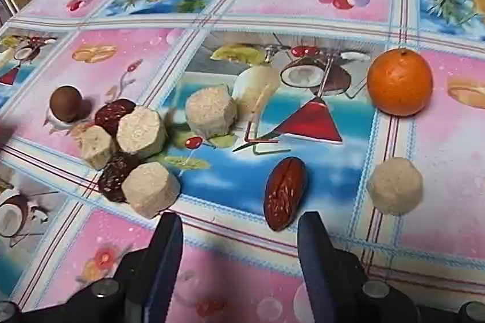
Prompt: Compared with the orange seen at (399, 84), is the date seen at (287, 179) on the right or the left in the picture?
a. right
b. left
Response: b

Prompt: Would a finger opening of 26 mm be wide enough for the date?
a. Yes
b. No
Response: a

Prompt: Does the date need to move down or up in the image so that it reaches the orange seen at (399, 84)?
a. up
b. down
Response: a

